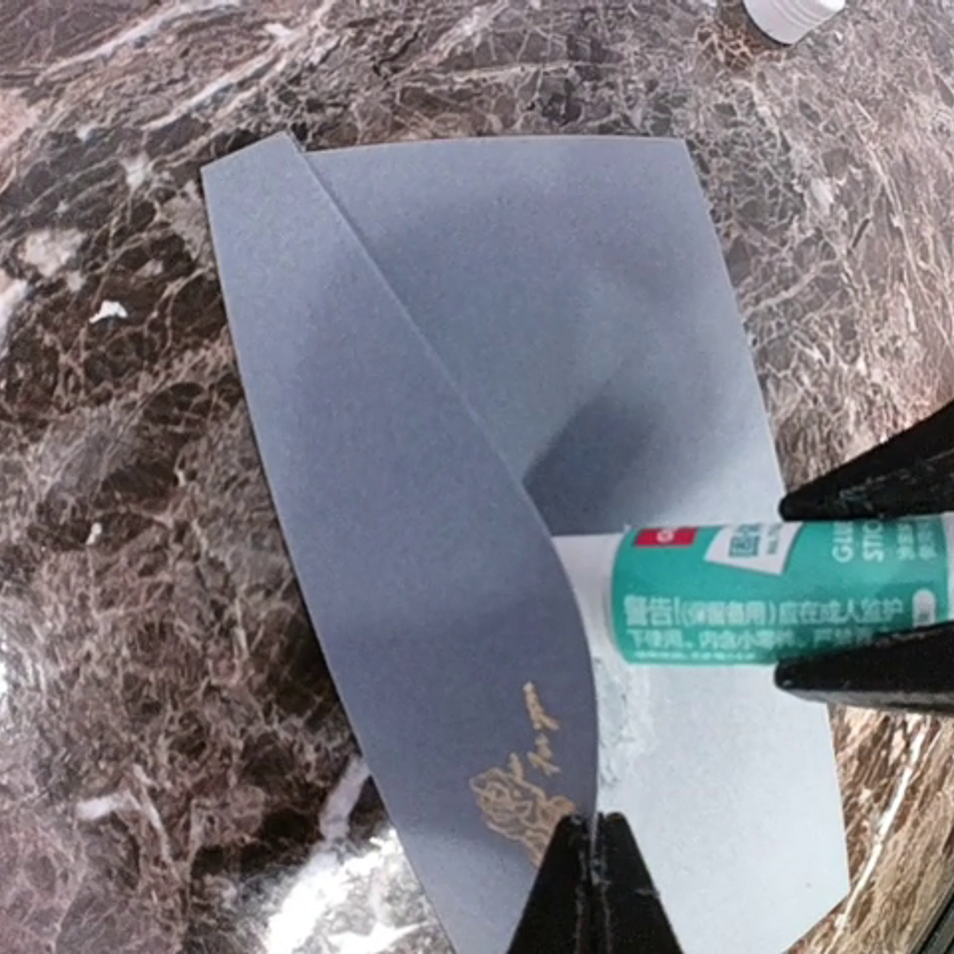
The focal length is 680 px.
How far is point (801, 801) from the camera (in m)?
0.165
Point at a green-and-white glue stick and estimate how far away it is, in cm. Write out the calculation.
Location: (738, 595)
Opposite edges: (798, 524), (805, 655)
Apparent span = √((805 - 798)² + (655 - 524)²) = 131 px
Real span ≈ 2.0 cm
Depth = focal length · real span / apparent span = 680 · 2.0 / 131 = 10.4 cm
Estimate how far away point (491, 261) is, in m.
0.125
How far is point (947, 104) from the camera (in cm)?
23.4
